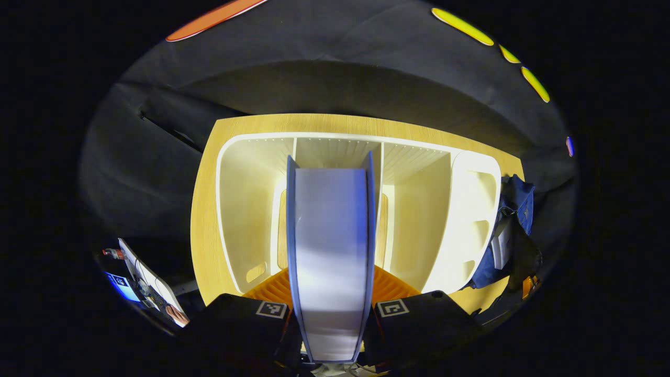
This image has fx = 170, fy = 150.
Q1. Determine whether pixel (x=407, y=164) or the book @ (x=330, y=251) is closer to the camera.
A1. The book @ (x=330, y=251).

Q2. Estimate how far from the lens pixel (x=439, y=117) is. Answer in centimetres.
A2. 28.3 cm.

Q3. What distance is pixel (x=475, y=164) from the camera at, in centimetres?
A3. 13.9 cm.

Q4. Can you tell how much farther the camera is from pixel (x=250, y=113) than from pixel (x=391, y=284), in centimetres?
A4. 24.7 cm.

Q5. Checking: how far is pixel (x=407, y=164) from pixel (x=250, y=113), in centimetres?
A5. 38.4 cm.

